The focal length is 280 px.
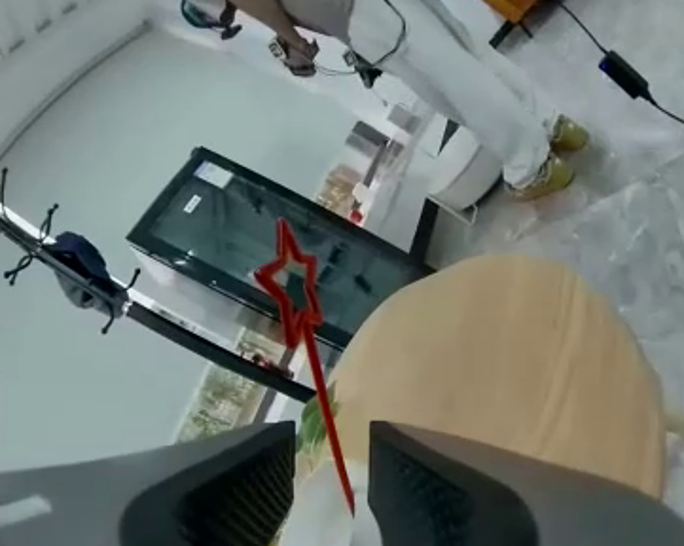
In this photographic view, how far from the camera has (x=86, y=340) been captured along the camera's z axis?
0.923 meters

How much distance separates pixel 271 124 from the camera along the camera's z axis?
5.034 feet

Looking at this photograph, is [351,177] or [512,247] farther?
[351,177]

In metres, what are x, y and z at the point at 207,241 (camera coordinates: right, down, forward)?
(-0.348, -0.082, 0.693)

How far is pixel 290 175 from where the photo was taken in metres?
1.471

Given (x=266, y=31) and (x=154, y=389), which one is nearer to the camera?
(x=154, y=389)

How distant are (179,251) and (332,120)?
141.9 cm

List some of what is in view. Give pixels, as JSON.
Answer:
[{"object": "thin red star stick", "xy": [311, 361]}]

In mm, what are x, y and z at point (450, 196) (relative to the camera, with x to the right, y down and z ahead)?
(425, -303, 1070)

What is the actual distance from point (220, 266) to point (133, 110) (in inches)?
55.15

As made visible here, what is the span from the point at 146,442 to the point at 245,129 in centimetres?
161.4

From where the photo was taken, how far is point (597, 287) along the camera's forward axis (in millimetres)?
490

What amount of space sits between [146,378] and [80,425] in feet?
1.203

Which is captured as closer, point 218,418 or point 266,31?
point 218,418

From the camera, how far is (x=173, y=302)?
43.76 inches

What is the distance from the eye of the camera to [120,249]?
1.077m

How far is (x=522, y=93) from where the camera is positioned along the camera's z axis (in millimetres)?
636

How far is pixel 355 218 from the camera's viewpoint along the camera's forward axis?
1.393m
